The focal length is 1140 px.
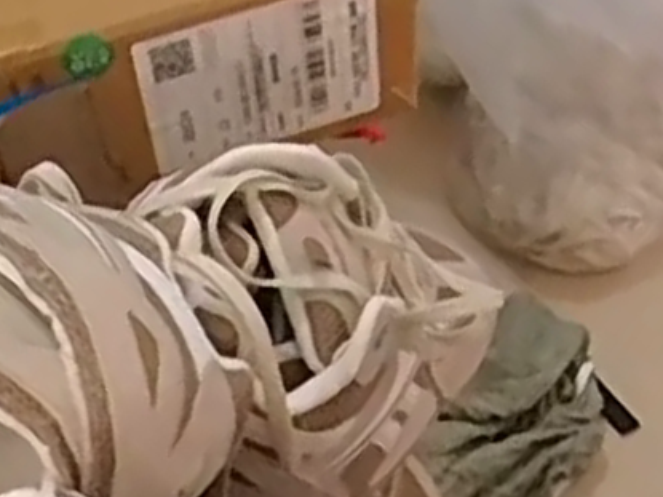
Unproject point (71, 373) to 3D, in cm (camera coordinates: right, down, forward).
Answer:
(-7.8, 3.7, 34.3)

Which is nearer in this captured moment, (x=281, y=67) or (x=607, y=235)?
(x=281, y=67)

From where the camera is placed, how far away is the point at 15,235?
1.167 ft

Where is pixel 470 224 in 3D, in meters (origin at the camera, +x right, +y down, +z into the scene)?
(0.123, -0.022, 1.008)

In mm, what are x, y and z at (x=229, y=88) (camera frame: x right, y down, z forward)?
(-63, -98, 696)

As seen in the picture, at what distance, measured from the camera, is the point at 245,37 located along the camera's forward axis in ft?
2.216

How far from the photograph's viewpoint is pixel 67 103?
2.124 ft

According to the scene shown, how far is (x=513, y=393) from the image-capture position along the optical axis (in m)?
0.834

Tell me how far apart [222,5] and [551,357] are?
1.184 feet

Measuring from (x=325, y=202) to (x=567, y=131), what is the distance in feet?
1.625

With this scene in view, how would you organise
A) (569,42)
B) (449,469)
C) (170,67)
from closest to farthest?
(170,67) < (449,469) < (569,42)

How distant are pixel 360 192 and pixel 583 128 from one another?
19.08 inches

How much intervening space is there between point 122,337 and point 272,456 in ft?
0.391

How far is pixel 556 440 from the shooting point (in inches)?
32.08

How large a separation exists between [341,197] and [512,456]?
0.353 m

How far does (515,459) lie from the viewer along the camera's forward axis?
0.803 meters

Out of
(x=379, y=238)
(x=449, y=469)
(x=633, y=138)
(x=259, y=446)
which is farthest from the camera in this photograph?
(x=633, y=138)

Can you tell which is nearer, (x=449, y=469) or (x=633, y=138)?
(x=449, y=469)

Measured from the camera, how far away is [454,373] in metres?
0.598

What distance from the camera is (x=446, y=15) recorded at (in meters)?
0.898

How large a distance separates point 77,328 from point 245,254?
0.141 metres

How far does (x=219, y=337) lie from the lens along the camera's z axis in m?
0.427

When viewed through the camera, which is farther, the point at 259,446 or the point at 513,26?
the point at 513,26
